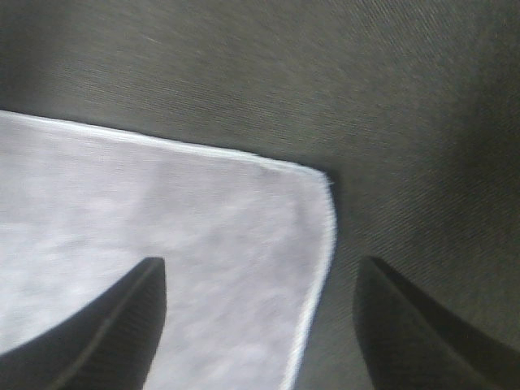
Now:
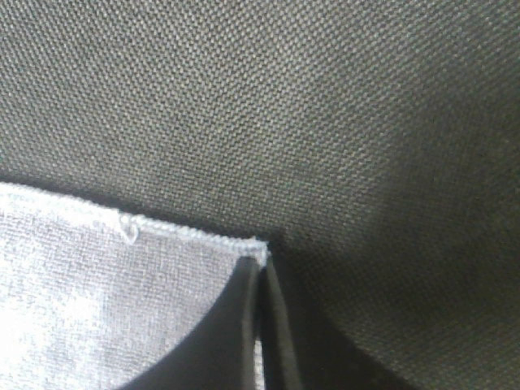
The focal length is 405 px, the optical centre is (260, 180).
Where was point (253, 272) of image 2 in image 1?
on the gripper
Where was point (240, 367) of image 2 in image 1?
on the gripper
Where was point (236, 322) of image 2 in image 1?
on the gripper
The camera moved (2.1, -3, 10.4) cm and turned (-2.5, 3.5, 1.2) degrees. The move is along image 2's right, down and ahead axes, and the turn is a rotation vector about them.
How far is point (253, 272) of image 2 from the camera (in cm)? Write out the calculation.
Same point in image 1: it moves with the camera, so can't triangulate
Estimated depth ≈ 10.4 cm
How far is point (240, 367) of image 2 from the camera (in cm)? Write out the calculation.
Same point in image 1: it moves with the camera, so can't triangulate
Estimated depth ≈ 6.6 cm
